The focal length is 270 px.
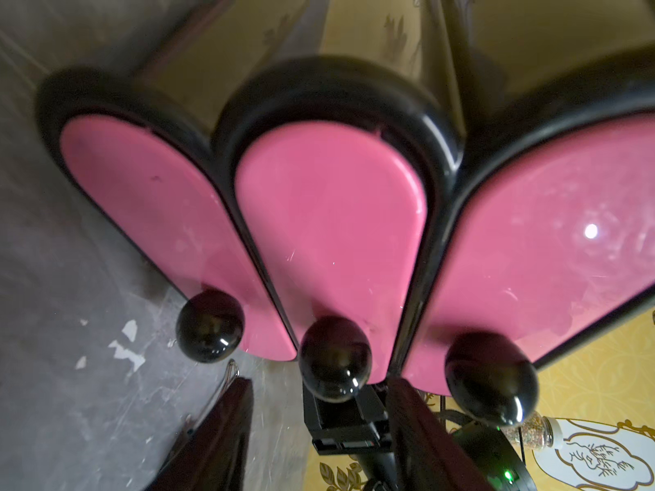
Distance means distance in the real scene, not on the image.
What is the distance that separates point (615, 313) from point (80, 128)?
0.501 ft

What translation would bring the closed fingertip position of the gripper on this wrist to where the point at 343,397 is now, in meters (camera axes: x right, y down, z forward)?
(0.010, 0.009, 0.016)

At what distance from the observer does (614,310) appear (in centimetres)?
8.1

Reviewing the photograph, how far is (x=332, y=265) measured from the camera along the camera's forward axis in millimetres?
87

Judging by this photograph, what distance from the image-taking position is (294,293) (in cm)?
10.8

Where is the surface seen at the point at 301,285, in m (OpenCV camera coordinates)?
(-0.010, 0.014, 0.102)

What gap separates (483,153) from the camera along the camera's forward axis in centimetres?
5.4

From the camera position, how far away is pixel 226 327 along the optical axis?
0.389ft

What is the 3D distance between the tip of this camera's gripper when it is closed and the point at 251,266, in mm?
48

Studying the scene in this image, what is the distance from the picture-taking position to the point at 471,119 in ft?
0.183

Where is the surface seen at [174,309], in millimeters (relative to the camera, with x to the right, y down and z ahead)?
(-84, 33, 148)

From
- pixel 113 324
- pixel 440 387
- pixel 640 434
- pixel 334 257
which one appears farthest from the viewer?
pixel 640 434

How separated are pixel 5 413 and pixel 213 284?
6.9cm

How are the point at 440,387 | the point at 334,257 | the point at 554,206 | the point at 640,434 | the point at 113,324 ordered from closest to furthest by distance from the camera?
the point at 554,206, the point at 334,257, the point at 113,324, the point at 440,387, the point at 640,434

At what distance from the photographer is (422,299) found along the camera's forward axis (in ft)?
0.315

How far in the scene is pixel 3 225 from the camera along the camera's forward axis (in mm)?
75

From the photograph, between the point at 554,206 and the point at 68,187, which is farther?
the point at 68,187

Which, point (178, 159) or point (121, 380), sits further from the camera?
point (121, 380)

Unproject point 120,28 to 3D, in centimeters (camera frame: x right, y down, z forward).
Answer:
(-8.1, -7.9, 10.1)

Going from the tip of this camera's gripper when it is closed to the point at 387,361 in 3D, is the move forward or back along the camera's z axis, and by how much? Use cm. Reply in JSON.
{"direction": "forward", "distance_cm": 4.7}

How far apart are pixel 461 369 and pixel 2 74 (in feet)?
0.547

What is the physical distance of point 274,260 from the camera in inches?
3.63

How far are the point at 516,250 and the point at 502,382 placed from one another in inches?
2.04

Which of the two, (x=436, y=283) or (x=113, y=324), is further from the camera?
(x=113, y=324)

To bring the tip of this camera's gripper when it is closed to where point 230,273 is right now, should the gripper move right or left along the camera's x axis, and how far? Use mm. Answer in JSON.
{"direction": "left", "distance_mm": 35}

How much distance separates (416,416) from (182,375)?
0.142 m

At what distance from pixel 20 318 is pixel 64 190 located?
4.0 cm
